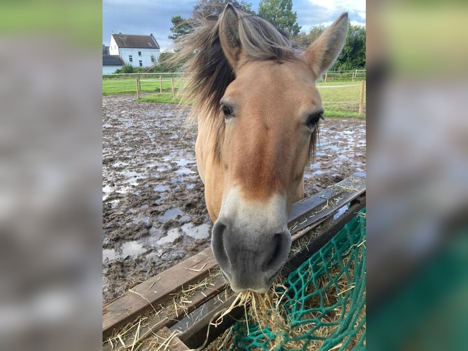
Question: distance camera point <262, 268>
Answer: roughly 730 mm

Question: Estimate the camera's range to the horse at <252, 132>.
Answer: roughly 761 mm

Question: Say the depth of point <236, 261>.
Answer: roughly 731 mm

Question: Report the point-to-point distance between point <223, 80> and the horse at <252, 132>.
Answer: roughly 215 mm

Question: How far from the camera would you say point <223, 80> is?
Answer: roughly 899 mm

